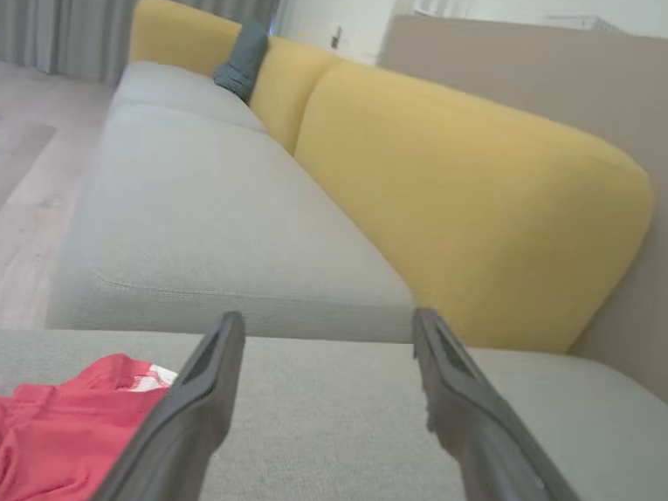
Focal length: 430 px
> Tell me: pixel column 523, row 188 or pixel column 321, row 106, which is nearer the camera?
pixel column 523, row 188
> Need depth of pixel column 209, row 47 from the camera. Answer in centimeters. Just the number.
245.9
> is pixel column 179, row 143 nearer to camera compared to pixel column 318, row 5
Yep
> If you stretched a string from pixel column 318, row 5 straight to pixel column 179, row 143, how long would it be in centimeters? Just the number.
191.0
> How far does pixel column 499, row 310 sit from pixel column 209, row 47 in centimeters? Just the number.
235.5
